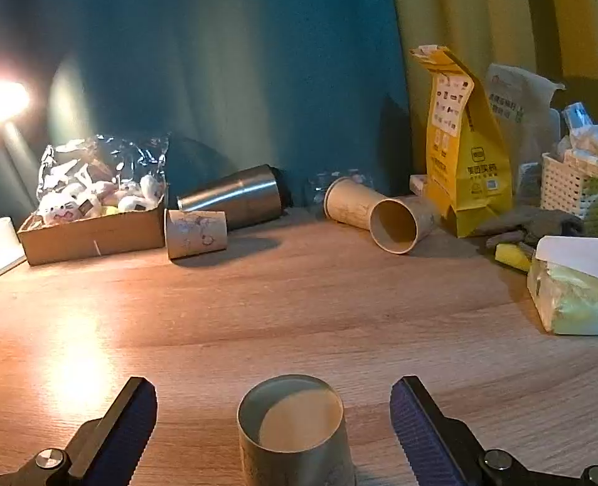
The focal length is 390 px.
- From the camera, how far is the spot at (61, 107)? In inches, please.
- 21.3 inches
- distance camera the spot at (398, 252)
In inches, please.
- 19.0 inches
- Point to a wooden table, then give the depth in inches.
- (342, 306), 15.6 inches
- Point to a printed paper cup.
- (296, 457)
